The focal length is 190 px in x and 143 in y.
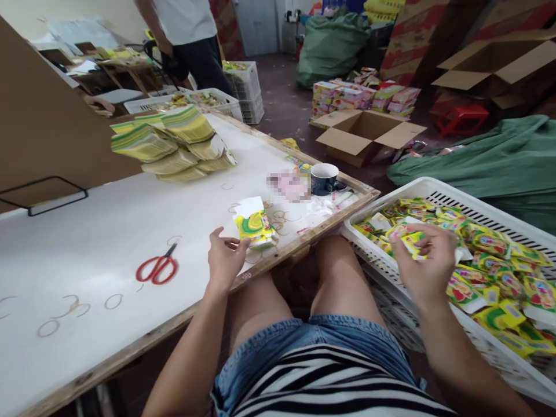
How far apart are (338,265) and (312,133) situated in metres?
1.832

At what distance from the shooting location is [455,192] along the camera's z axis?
56.6 centimetres

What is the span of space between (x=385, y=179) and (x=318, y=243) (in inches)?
50.19

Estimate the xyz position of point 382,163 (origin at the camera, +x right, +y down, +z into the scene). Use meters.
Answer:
(0.904, -0.517, 1.554)

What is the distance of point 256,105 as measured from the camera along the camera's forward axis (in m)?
1.923

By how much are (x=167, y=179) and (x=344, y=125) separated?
1.444 metres

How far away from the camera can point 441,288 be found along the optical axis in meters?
0.218

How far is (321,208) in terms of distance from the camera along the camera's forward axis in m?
0.494

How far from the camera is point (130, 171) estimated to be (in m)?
0.631

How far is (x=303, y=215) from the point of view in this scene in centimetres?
49.8

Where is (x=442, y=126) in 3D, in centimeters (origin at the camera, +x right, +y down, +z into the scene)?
(161.9, -106.5, 173.2)

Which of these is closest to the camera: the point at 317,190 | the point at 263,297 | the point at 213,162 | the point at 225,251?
the point at 225,251

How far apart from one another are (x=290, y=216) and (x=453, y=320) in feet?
1.236

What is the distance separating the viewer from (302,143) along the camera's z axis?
1.707 metres

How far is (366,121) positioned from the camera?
1.593 metres

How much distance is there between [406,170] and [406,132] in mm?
396

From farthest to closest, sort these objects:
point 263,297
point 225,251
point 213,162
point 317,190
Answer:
point 213,162 → point 317,190 → point 263,297 → point 225,251

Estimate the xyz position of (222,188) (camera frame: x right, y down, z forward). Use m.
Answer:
(-0.174, -0.082, 0.606)

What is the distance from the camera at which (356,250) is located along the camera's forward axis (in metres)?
0.555

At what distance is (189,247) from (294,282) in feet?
1.421

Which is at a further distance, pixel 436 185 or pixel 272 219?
pixel 436 185

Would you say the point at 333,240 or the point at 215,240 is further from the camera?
the point at 333,240
